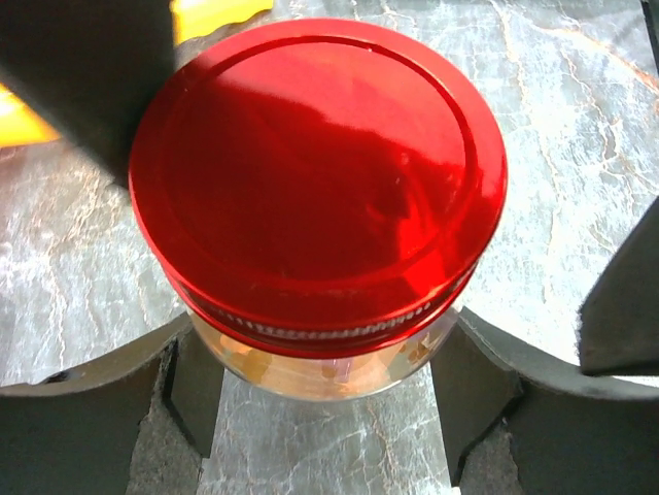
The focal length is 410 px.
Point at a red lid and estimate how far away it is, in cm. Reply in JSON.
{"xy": [319, 162], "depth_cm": 7.0}
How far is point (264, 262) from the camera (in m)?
0.063
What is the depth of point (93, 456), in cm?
6.4
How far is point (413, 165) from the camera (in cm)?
7.0
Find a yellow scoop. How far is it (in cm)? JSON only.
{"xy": [198, 18], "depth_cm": 24.1}
